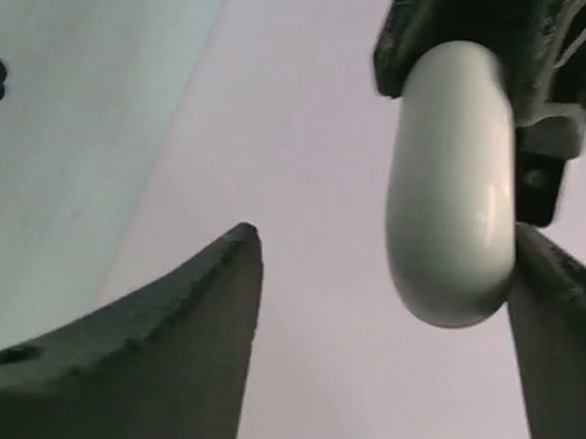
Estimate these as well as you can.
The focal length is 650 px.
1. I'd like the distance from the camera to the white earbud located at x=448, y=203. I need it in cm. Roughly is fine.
11
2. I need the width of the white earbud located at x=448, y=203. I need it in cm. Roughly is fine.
2
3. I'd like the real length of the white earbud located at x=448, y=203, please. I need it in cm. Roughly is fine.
6
